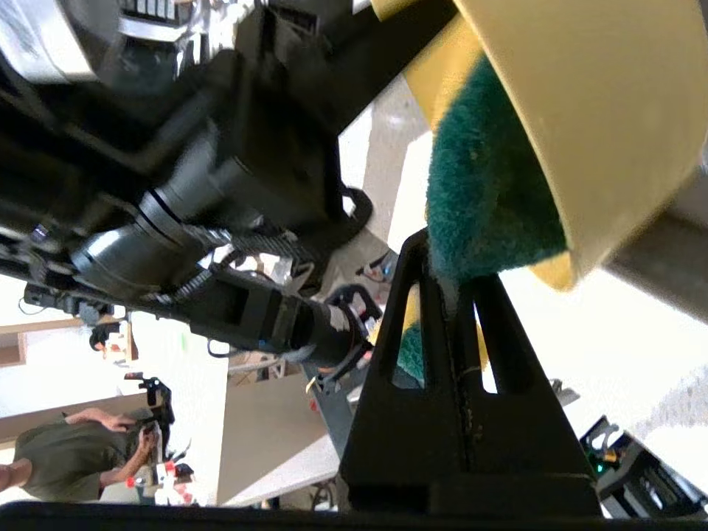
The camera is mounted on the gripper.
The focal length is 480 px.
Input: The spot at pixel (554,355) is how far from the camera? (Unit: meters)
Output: 0.368 m
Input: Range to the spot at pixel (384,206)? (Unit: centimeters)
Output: 57.0 cm
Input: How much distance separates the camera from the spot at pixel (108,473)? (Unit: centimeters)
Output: 240.7 cm
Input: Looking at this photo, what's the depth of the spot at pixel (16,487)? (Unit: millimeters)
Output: 2311 mm
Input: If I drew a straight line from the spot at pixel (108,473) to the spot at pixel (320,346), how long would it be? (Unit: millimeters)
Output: 2325 mm
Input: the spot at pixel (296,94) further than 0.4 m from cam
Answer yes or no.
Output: no
